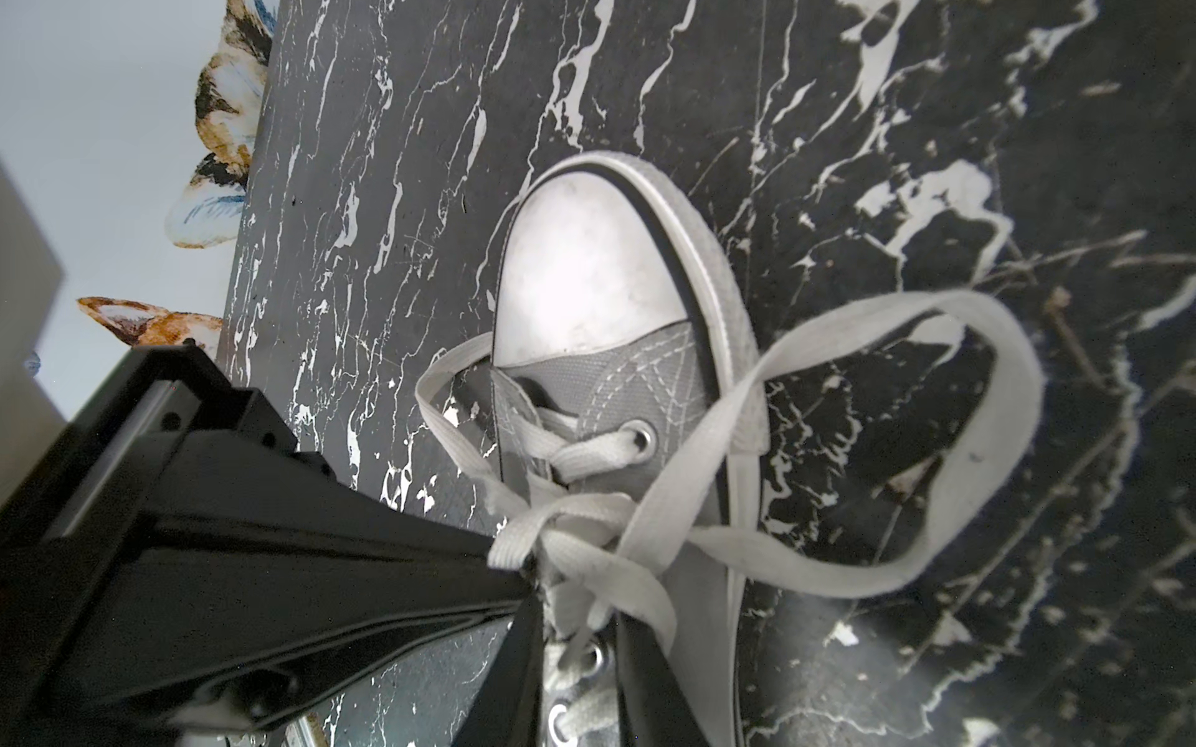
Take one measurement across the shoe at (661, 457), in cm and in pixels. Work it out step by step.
Physical span: about 16.7 cm
Edges: (464, 343), (890, 591)
Span in pixels = sqrt((890 - 464)^2 + (591 - 343)^2) = 493 px
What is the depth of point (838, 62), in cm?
11.3
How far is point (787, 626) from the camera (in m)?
0.116
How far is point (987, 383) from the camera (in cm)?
9.4
